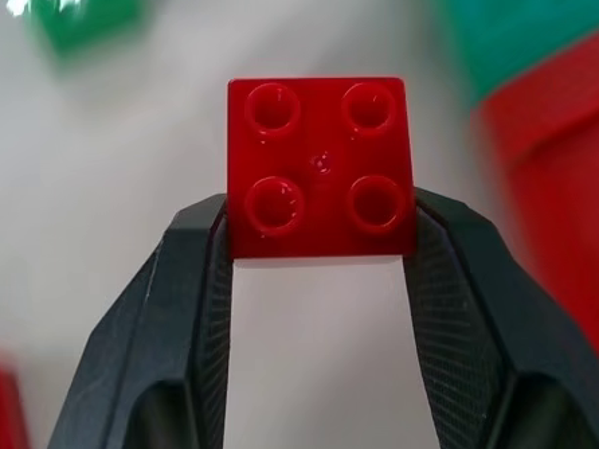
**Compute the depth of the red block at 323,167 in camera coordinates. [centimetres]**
Roughly 9.2 centimetres.

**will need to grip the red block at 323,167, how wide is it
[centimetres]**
Roughly 3.2 centimetres.

